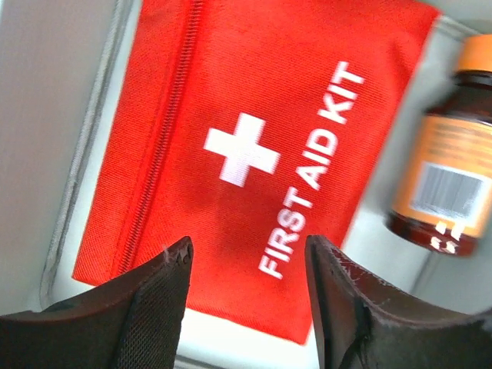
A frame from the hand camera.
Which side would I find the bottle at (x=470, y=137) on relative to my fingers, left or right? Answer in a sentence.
Relative to the gripper, the bottle at (x=470, y=137) is on the right.
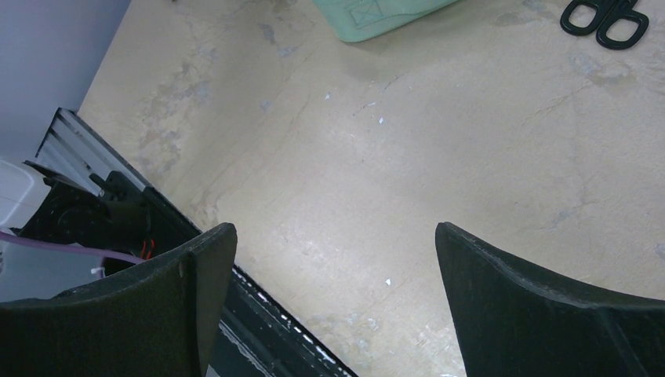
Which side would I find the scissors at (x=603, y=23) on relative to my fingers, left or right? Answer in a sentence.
Relative to the gripper, the scissors at (x=603, y=23) is on the right.
